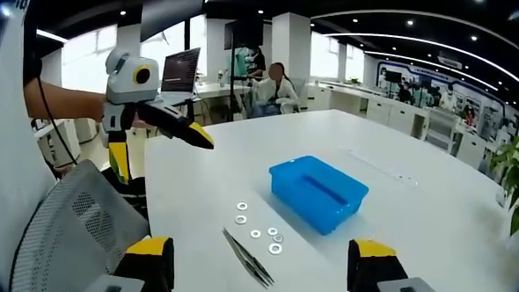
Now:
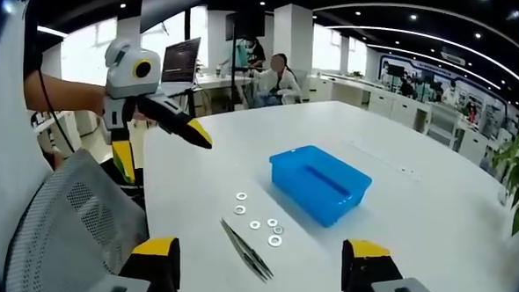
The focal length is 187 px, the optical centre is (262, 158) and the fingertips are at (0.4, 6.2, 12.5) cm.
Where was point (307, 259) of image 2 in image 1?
[306, 265]
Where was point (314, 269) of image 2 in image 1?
[313, 275]
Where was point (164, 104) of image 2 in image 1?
[164, 109]
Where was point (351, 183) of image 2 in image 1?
[348, 192]
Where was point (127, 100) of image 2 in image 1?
[126, 106]
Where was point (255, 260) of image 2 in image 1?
[256, 268]
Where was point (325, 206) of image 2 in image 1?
[324, 214]
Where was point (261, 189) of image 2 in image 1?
[261, 199]
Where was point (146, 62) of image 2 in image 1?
[146, 68]
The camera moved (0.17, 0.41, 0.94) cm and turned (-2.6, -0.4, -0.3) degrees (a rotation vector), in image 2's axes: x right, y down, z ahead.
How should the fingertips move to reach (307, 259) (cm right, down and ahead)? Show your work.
In image 1: (306, 265)
Lens distortion: too large to triangulate
Depth ≈ 22.0 cm
Right of the camera ≈ 6.1 cm
Down from the camera ≈ 13.6 cm
Offset = (right, down, depth) - fingertips = (6.1, 13.6, 22.0) - (0.4, 6.2, 12.5) = (5.7, 7.4, 9.5) cm
Is that point where the fingertips would close? no
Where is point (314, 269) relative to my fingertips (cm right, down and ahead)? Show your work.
In image 1: (313, 275)
Lens distortion: too large to triangulate
Depth ≈ 20.5 cm
Right of the camera ≈ 6.8 cm
Down from the camera ≈ 14.5 cm
Offset = (right, down, depth) - fingertips = (6.8, 14.5, 20.5) - (0.4, 6.2, 12.5) = (6.4, 8.3, 8.0) cm
Is that point where the fingertips would close? no
